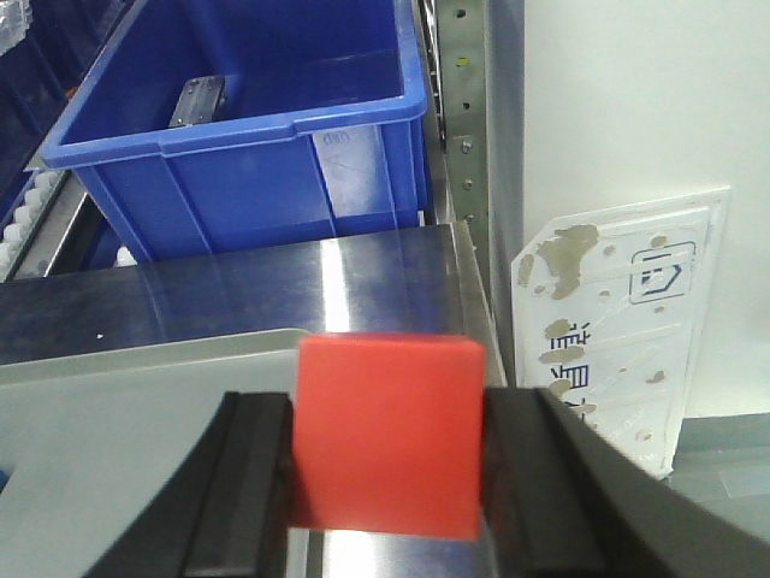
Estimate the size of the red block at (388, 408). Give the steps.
Actual size ≈ 3.6 cm
Edges: (384, 531), (391, 333)
Apparent size = √((391 - 384)² + (531 - 333)²) = 198 px
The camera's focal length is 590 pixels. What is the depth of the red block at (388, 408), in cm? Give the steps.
Distance from the camera = focal length · actual size / apparent size = 590 · 3.6 / 198 = 10.7 cm
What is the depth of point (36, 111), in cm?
86.7
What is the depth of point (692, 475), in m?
1.179
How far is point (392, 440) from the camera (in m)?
0.109
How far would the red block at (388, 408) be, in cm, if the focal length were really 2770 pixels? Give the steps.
Distance from the camera = focal length · actual size / apparent size = 2770 · 3.6 / 198 = 50.4 cm
